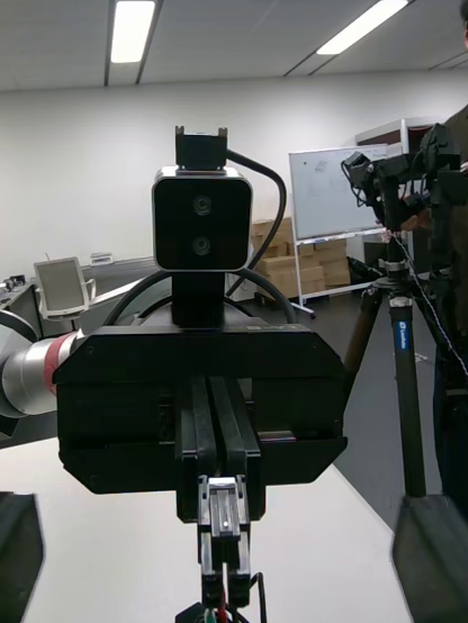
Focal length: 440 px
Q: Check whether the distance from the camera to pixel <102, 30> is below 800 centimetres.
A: Yes.
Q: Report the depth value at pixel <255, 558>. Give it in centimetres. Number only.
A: 64.8
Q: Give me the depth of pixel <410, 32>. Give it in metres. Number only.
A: 4.432
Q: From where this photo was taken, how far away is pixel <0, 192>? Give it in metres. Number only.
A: 4.554
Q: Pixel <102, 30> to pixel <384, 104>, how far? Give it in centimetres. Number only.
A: 365.3
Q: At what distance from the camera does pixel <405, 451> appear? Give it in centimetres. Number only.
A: 93.1
